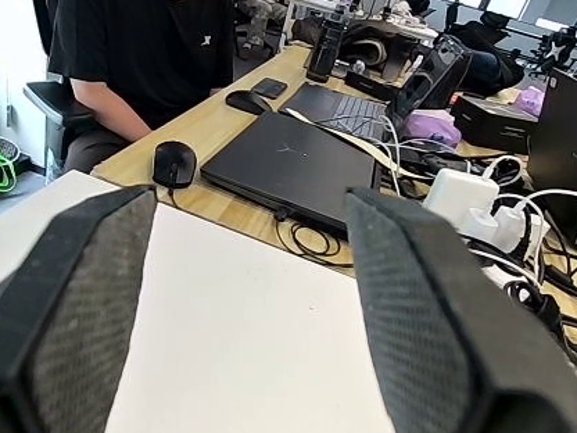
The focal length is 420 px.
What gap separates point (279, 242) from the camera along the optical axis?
0.528 metres

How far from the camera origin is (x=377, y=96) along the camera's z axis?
1338mm

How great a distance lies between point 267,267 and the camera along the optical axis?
469 mm

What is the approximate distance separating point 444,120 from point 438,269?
3.445 feet

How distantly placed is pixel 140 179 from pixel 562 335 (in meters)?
0.530

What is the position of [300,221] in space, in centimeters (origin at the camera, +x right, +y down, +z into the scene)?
(1.5, 0.6, 57.9)

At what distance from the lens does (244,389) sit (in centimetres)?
33.8

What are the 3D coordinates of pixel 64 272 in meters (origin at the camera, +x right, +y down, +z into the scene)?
(-0.033, 0.008, 0.061)

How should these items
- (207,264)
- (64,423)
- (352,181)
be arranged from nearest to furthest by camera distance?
(64,423)
(207,264)
(352,181)

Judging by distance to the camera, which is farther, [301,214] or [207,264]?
[301,214]

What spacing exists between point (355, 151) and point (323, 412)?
542 millimetres

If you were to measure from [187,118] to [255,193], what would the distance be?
0.989ft

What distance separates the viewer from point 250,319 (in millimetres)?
397

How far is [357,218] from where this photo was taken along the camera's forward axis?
0.318ft

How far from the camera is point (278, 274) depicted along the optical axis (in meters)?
0.463

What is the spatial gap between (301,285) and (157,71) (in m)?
0.749

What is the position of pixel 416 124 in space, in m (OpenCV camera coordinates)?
(0.300, -0.219, 1.007)

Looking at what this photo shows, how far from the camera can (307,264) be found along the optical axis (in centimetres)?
49.3

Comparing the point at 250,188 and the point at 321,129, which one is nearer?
the point at 250,188

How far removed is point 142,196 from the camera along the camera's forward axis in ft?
0.292

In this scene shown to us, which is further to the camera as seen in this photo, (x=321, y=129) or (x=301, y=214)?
(x=321, y=129)

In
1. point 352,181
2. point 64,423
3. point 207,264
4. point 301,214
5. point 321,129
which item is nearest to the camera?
point 64,423

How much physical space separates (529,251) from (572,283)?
11.5cm
